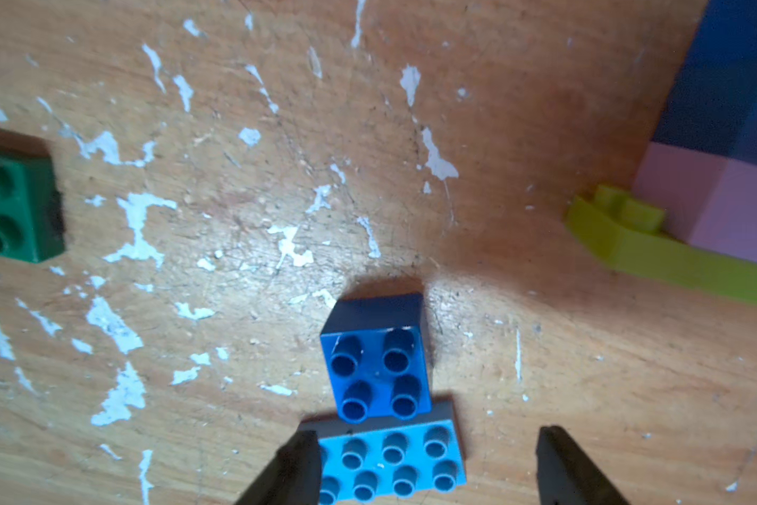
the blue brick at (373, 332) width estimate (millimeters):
30
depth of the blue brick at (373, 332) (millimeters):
110
